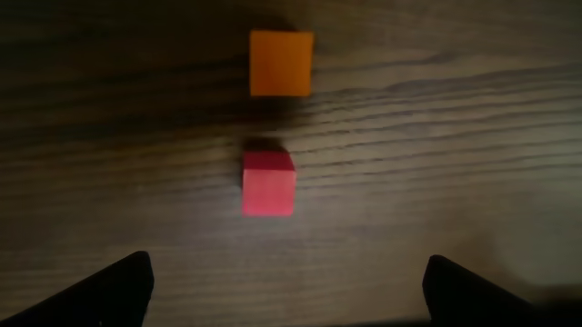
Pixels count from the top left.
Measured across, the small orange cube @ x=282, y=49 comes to 2.6 centimetres.
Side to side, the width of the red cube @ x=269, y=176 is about 2.5 centimetres.
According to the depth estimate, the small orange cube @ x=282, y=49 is 12.1 centimetres from the camera.
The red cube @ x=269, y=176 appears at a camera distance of 14.4 centimetres.
